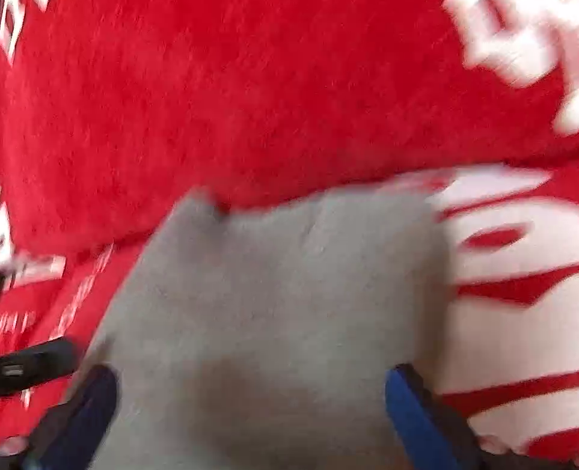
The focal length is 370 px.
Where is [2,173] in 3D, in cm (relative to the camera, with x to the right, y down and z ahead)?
(-44.3, -10.9, 44.7)

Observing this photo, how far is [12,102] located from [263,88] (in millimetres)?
344

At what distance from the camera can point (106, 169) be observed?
0.319m

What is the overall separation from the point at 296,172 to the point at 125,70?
160mm

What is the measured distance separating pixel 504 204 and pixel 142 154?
11.13 inches

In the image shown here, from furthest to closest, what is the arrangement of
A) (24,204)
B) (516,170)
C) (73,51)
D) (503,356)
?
(24,204) > (73,51) > (516,170) > (503,356)

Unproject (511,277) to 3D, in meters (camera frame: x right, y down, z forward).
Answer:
(0.118, 0.020, 0.170)

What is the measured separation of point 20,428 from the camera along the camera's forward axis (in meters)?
0.256

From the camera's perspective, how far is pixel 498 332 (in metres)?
0.153

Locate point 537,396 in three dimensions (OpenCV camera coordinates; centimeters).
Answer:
(10.9, 6.4, 12.1)

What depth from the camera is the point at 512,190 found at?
21.5 cm

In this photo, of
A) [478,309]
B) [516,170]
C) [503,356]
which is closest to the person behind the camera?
[503,356]

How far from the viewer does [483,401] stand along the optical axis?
133mm

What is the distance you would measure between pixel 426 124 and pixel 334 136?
6.4cm

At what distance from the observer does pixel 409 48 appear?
191 millimetres

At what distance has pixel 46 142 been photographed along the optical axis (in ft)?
1.068

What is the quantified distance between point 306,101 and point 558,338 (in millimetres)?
201

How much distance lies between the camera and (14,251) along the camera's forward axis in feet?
1.649

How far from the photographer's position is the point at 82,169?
12.88 inches

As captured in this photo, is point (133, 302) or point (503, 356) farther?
point (133, 302)

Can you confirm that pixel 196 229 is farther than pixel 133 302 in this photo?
Yes

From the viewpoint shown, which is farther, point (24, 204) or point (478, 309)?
point (24, 204)

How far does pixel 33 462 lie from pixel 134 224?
34.2 centimetres
